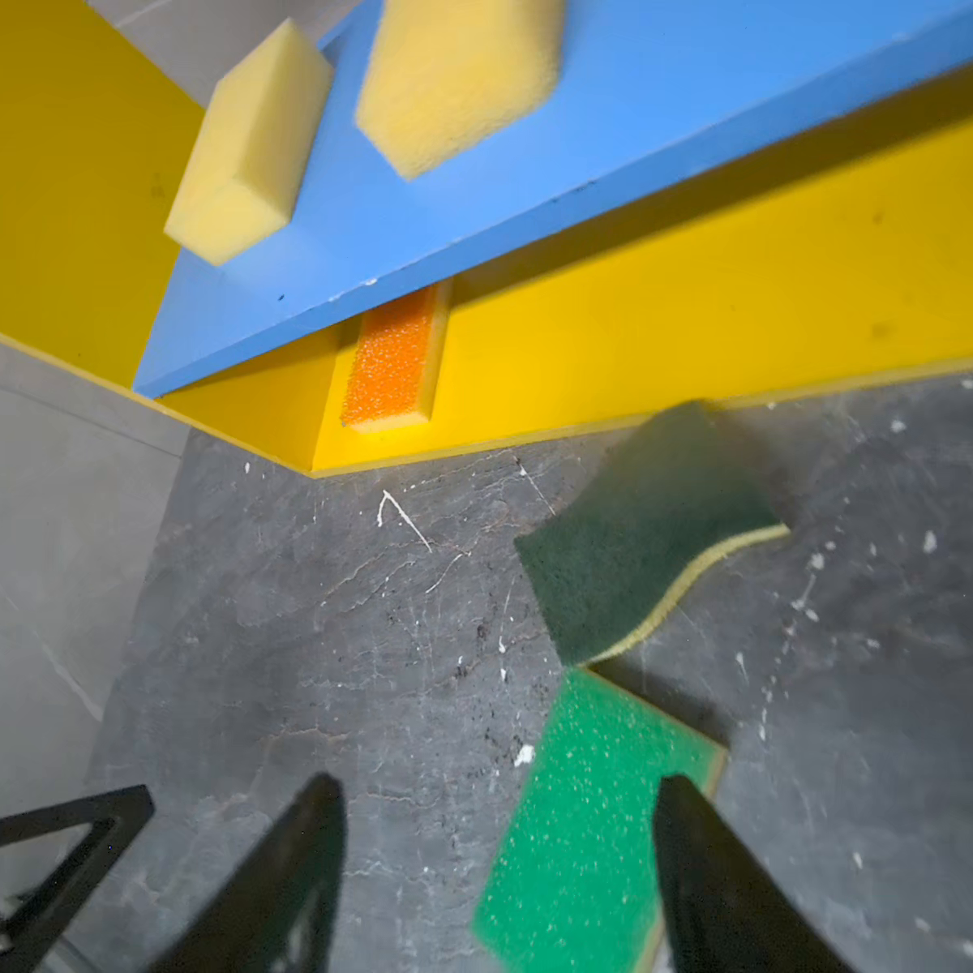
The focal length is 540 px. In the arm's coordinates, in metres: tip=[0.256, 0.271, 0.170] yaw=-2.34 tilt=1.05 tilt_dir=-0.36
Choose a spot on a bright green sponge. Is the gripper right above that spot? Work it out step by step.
Bright green sponge: at (570, 900)
Spot straight below the gripper: (729, 778)
Offset right in the image: about -0.063 m
Offset up in the image: about -0.040 m
Image right, in the arm's axes = (cos(yaw), sin(yaw)) = (cos(-2.34), sin(-2.34)) = (-0.696, -0.718)
Image up, in the arm's axes = (-sin(yaw), cos(yaw)) = (0.718, -0.696)
Move = offset right * image right + offset up * image up = -0.063 * (-0.696, -0.718) + (-0.040) * (0.718, -0.696) = (0.015, 0.073) m
New position = tip + move = (0.256, 0.271) + (0.015, 0.073) = (0.271, 0.344) m
Length of the move = sqrt(0.015^2 + 0.073^2) = 0.075 m
Lined up (within 0.02 m)? 0.075 >= 0.02, so no
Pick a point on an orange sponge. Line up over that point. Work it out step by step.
Orange sponge: at (392, 383)
Spot straight below the gripper: (729, 778)
Offset right in the image: about -0.170 m
Offset up in the image: about 0.226 m
Image right, in the arm's axes = (cos(yaw), sin(yaw)) = (cos(-2.34), sin(-2.34)) = (-0.696, -0.718)
Image up, in the arm's axes = (-sin(yaw), cos(yaw)) = (0.718, -0.696)
Move = offset right * image right + offset up * image up = -0.170 * (-0.696, -0.718) + 0.226 * (0.718, -0.696) = (0.281, -0.035) m
New position = tip + move = (0.256, 0.271) + (0.281, -0.035) = (0.537, 0.236) m
Length of the move = sqrt(0.281^2 + (-0.035)^2) = 0.283 m
Lined up already (within 0.02 m)? 0.283 >= 0.02, so no
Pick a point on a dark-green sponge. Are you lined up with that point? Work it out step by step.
Dark-green sponge: at (673, 504)
Spot straight below the gripper: (729, 778)
Offset right in the image: about 0.001 m
Offset up in the image: about 0.101 m
Image right, in the arm's axes = (cos(yaw), sin(yaw)) = (cos(-2.34), sin(-2.34)) = (-0.696, -0.718)
Image up, in the arm's axes = (-sin(yaw), cos(yaw)) = (0.718, -0.696)
Move = offset right * image right + offset up * image up = 0.001 * (-0.696, -0.718) + 0.101 * (0.718, -0.696) = (0.072, -0.071) m
New position = tip + move = (0.256, 0.271) + (0.072, -0.071) = (0.328, 0.200) m
Length of the move = sqrt(0.072^2 + (-0.071)^2) = 0.101 m
Lined up (within 0.02 m)? 0.101 >= 0.02, so no
